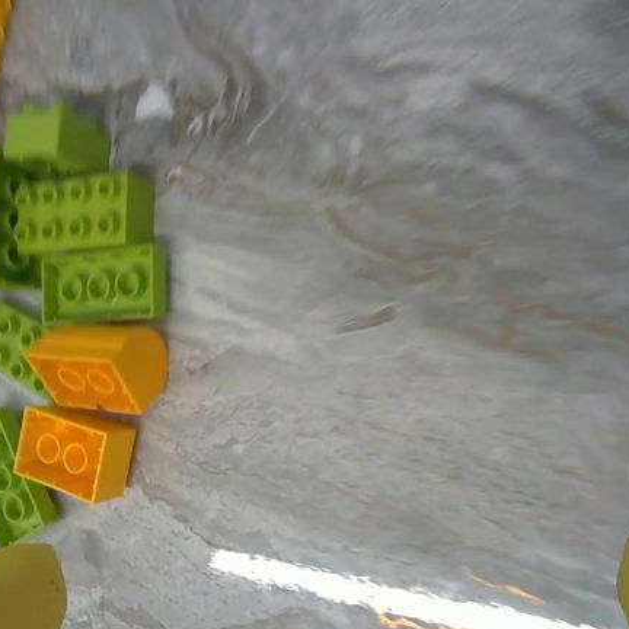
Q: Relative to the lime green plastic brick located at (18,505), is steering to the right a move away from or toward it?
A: away from
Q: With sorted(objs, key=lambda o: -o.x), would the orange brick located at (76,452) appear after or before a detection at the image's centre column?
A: after
